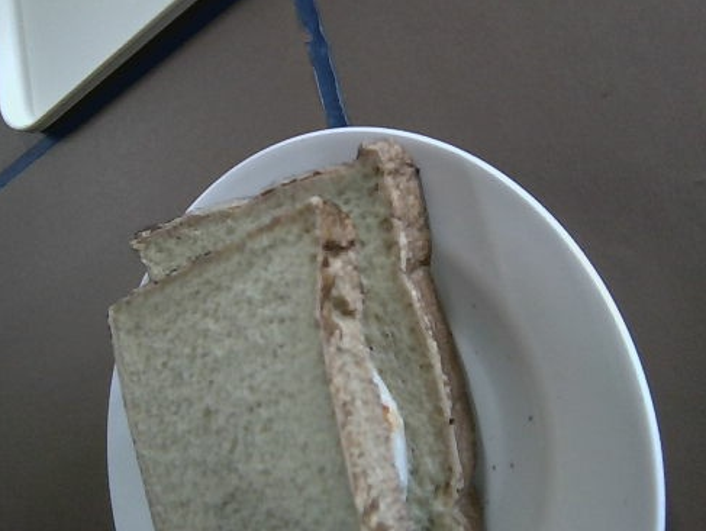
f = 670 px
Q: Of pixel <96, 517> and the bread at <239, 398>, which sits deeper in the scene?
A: pixel <96, 517>
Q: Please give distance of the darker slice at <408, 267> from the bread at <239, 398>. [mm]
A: 62 mm
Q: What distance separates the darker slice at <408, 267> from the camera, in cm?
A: 18.9 cm
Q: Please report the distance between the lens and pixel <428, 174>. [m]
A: 0.200 m
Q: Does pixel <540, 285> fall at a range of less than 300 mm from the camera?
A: yes
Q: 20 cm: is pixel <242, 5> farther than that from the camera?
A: yes
